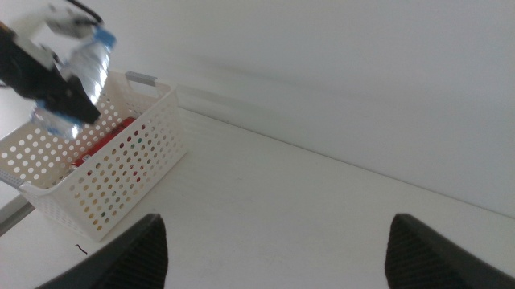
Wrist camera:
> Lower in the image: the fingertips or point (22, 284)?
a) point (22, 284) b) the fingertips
a) point (22, 284)
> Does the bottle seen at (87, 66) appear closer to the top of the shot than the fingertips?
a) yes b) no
a) yes
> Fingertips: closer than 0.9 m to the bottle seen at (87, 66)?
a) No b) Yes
b) Yes
